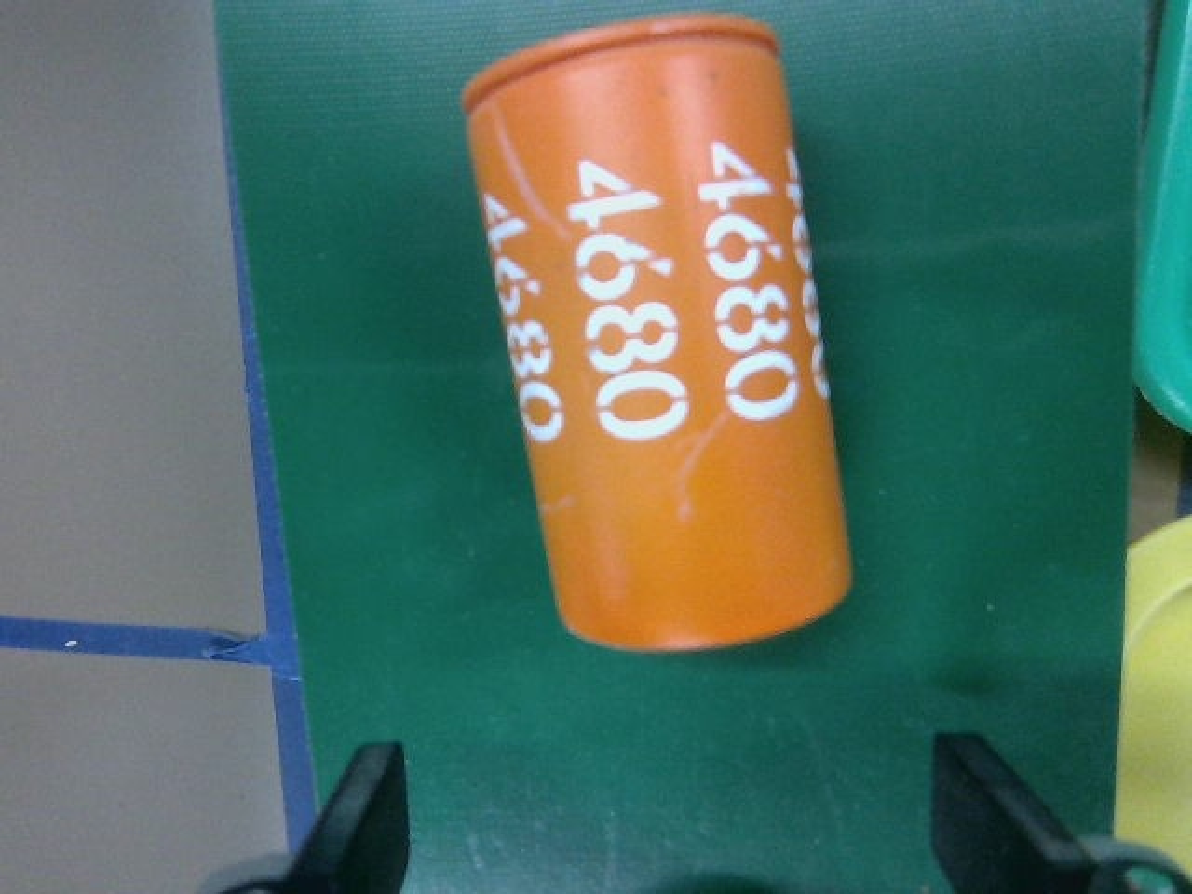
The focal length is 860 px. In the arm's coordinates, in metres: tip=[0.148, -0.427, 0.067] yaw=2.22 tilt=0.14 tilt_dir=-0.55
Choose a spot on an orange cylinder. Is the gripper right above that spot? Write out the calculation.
Orange cylinder: pixel (639, 185)
Where the gripper would land: (665, 761)
Gap right in the picture ≈ 0.000 m
Gap up in the picture ≈ 0.099 m
Picture right, in the arm's axes = (cos(yaw), sin(yaw)) = (cos(2.22), sin(2.22)) = (-0.605, 0.797)
Picture up, in the arm's axes = (-sin(yaw), cos(yaw)) = (-0.797, -0.605)
Move = gap right × picture right + gap up × picture up = 0.000 × (-0.605, 0.797) + 0.099 × (-0.797, -0.605) = (-0.079, -0.060) m
Target = tip + move = (0.148, -0.427) + (-0.079, -0.060) = (0.069, -0.487) m
Length of the move = √((-0.079)² + (-0.060)²) = 0.099 m
Lined up (within 0.02 m)? 0.099 ≥ 0.02, so no
